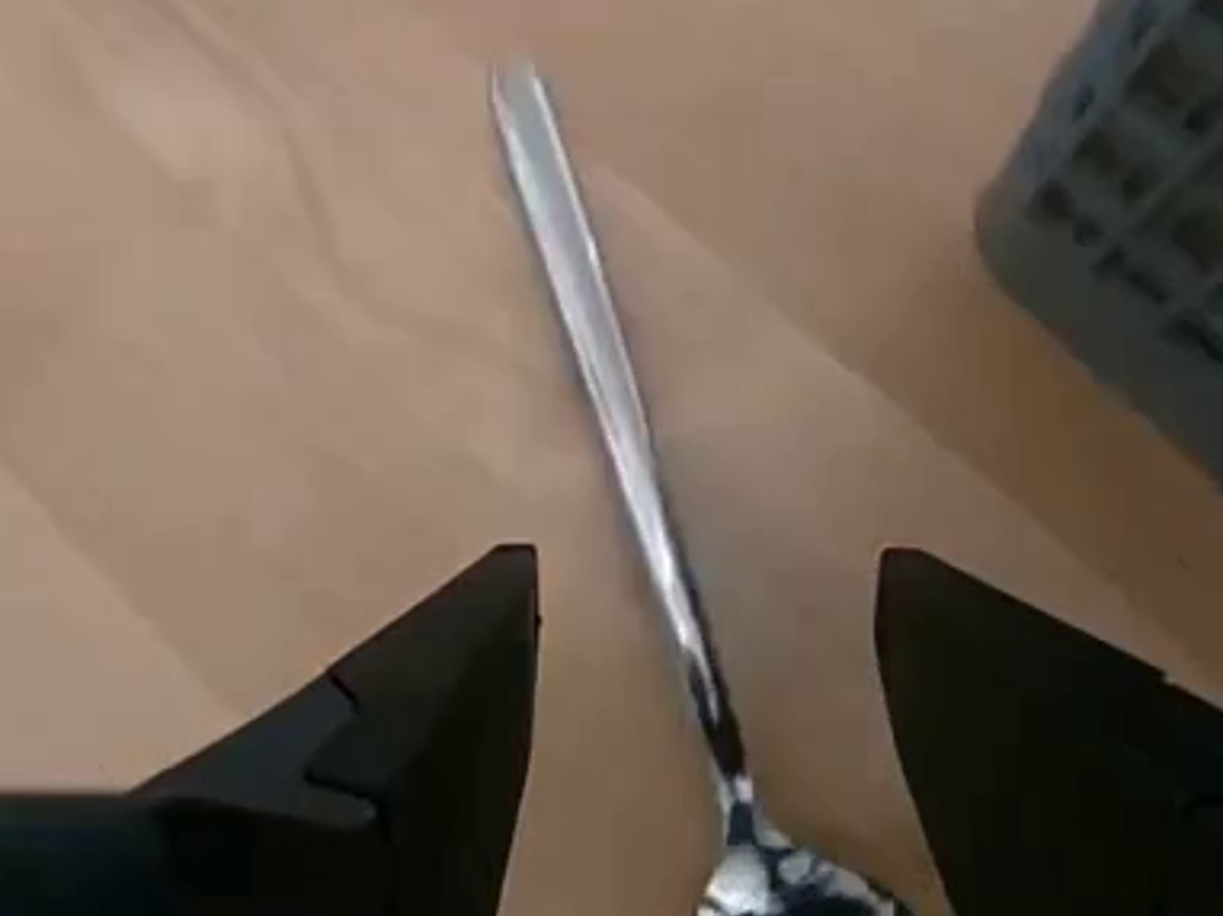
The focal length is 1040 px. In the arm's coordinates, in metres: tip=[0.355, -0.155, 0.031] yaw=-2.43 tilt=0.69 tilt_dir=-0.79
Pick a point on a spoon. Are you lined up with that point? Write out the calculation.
Spoon: pixel (792, 914)
Going straight down, the gripper lands at: (708, 618)
Gap right in the picture ≈ 0.011 m
Gap up in the picture ≈ -0.037 m
Picture right, in the arm's axes = (cos(yaw), sin(yaw)) = (cos(-2.43), sin(-2.43)) = (-0.757, -0.653)
Picture up, in the arm's axes = (-sin(yaw), cos(yaw)) = (0.653, -0.757)
Move = gap right · picture right + gap up · picture up = 0.011 · (-0.757, -0.653) + (-0.037) · (0.653, -0.757) = (-0.032, 0.021) m
Goal = tip + move = (0.355, -0.155) + (-0.032, 0.021) = (0.323, -0.134) m
Length of the move = √((-0.032)² + 0.021²) = 0.038 m
Lined up (within 0.02 m)? 0.038 ≥ 0.02, so no
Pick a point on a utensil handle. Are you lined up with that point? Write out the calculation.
Utensil handle: pixel (536, 158)
Going straight down, the gripper lands at: (708, 618)
Gap right in the picture ≈ -0.025 m
Gap up in the picture ≈ 0.070 m
Picture right, in the arm's axes = (cos(yaw), sin(yaw)) = (cos(-2.43), sin(-2.43)) = (-0.757, -0.653)
Picture up, in the arm's axes = (-sin(yaw), cos(yaw)) = (0.653, -0.757)
Move = gap right · picture right + gap up · picture up = -0.025 · (-0.757, -0.653) + 0.070 · (0.653, -0.757) = (0.065, -0.037) m
Goal = tip + move = (0.355, -0.155) + (0.065, -0.037) = (0.420, -0.192) m
Length of the move = √(0.065² + (-0.037)²) = 0.075 m
Lined up (within 0.02 m)? 0.075 ≥ 0.02, so no
